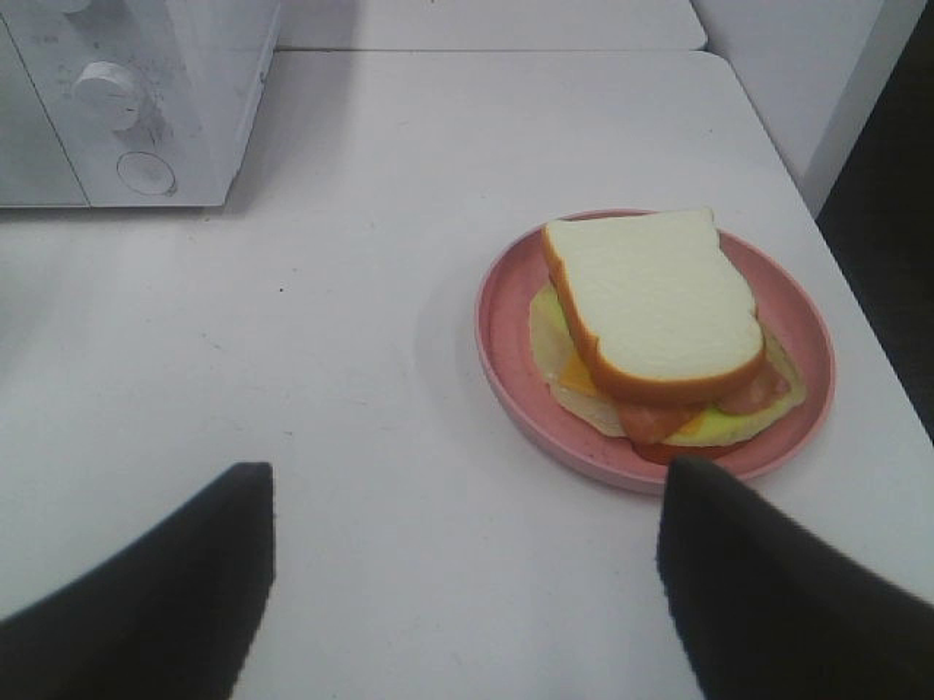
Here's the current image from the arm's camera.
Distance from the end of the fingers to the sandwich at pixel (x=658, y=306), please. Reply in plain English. The gap between the jaw tips and the sandwich at pixel (x=658, y=306) is about 30.9 cm.
